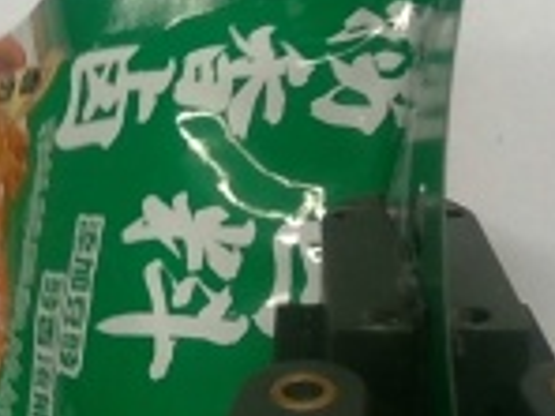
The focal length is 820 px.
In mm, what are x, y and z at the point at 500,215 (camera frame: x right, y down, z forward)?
(54, 2, 193)

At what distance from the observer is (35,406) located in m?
0.174

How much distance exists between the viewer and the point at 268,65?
0.174 metres

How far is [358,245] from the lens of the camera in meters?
0.105

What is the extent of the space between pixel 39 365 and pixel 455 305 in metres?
0.118

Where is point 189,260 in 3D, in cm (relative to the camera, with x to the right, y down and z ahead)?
(-1.8, 1.1, 16.9)

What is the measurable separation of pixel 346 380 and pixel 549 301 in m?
0.119

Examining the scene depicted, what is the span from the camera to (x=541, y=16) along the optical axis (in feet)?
0.731

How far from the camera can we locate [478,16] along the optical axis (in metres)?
0.225

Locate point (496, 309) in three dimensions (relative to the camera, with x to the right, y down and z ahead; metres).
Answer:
(0.022, 0.010, 0.082)

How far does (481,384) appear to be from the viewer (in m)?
0.078

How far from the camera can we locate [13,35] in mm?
237

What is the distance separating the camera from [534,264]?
185 mm

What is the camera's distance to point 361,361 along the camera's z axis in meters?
0.082
